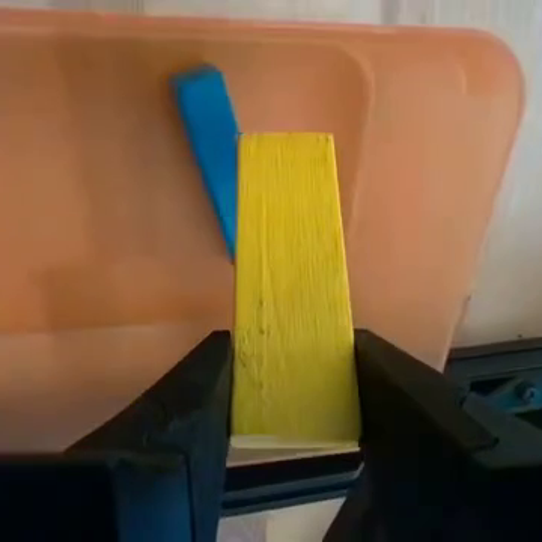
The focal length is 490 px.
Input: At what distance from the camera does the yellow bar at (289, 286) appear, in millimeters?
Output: Estimated at 102 millimeters.
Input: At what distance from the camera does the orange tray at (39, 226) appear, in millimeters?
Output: Estimated at 173 millimeters.
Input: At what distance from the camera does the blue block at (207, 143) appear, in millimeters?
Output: Estimated at 159 millimeters.
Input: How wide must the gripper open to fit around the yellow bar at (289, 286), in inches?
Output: The yellow bar at (289, 286): about 0.9 inches.
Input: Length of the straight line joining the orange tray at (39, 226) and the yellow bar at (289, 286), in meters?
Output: Around 0.111 meters, point to point.
